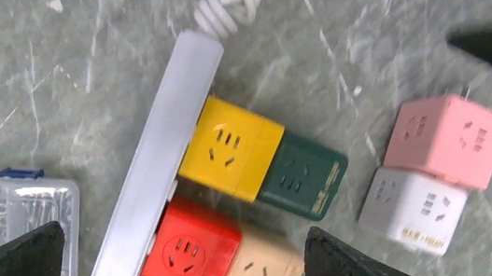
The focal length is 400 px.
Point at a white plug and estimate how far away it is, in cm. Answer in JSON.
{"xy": [412, 211], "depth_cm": 31.5}
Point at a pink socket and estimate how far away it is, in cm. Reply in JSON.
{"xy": [450, 131], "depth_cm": 30.4}
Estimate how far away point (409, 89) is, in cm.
35.8
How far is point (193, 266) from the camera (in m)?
0.296
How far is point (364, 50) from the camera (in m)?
0.347
